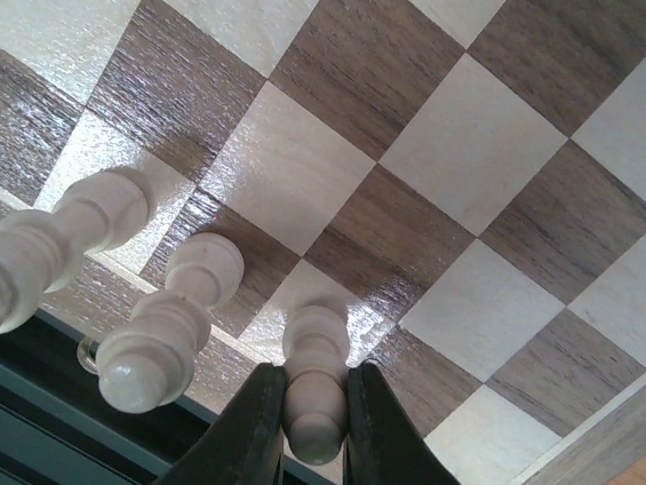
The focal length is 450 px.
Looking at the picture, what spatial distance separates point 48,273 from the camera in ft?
0.243

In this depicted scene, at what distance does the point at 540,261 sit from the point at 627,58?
1.87 inches

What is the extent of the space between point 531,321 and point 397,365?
0.036 m

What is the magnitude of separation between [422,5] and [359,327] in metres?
0.077

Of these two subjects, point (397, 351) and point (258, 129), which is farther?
point (397, 351)

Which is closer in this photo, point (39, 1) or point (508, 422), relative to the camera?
point (39, 1)

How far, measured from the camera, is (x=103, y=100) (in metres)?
0.099

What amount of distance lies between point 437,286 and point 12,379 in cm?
15.4

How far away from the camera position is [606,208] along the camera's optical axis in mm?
105

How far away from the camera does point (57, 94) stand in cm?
9.9

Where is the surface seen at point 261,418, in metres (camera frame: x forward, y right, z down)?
(0.066, -0.009, 0.026)

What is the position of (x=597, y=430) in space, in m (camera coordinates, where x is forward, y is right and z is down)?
(0.129, 0.078, 0.053)

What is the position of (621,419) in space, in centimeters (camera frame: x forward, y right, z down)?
(12.7, 8.3, 4.9)

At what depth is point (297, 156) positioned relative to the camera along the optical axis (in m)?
0.103

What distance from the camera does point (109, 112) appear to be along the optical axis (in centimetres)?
10.0

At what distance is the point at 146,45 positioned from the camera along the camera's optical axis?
9.5 centimetres

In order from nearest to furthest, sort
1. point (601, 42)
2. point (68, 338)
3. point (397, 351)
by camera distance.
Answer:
point (601, 42) → point (397, 351) → point (68, 338)

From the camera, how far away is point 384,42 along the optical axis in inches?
3.68

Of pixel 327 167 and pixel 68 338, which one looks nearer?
pixel 327 167

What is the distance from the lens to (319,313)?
11.1cm

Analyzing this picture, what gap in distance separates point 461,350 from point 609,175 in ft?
0.182

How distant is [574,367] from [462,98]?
78 mm

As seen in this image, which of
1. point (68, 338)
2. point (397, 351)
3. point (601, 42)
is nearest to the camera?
point (601, 42)
